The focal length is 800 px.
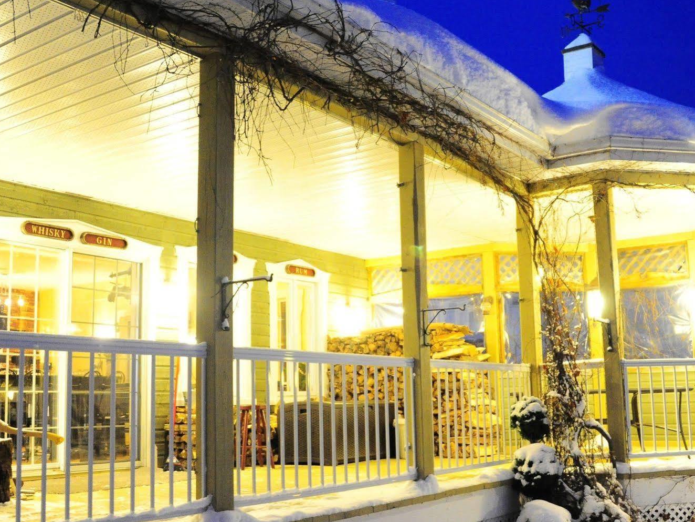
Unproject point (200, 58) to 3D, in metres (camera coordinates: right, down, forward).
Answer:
(-0.78, -1.08, 4.33)

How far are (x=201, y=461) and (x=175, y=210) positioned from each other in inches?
187

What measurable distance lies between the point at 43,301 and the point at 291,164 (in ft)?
8.97

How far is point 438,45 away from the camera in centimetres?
532

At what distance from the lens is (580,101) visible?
24.5ft

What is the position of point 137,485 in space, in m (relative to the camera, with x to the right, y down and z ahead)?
(-1.59, 1.70, 6.11)

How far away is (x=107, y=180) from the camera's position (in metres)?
7.23

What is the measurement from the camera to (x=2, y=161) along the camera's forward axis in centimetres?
667

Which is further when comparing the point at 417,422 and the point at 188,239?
the point at 188,239

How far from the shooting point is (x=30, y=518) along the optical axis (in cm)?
445

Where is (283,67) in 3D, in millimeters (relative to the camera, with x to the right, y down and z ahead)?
(-361, -1097, 4563)

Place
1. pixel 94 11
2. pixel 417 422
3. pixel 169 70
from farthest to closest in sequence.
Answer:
pixel 417 422 > pixel 169 70 > pixel 94 11

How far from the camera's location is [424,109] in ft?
17.6

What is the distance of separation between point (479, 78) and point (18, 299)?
4520 mm

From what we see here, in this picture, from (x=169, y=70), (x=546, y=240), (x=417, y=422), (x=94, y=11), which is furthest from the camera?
(x=546, y=240)

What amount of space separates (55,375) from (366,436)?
3743mm

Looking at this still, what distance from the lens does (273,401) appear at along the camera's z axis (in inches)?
376

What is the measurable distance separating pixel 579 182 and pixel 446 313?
415cm

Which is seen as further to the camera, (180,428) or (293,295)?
(293,295)

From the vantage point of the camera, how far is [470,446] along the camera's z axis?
245 inches

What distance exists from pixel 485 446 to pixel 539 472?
2.17 feet

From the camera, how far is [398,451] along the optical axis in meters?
5.16

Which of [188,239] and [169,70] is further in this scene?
[188,239]
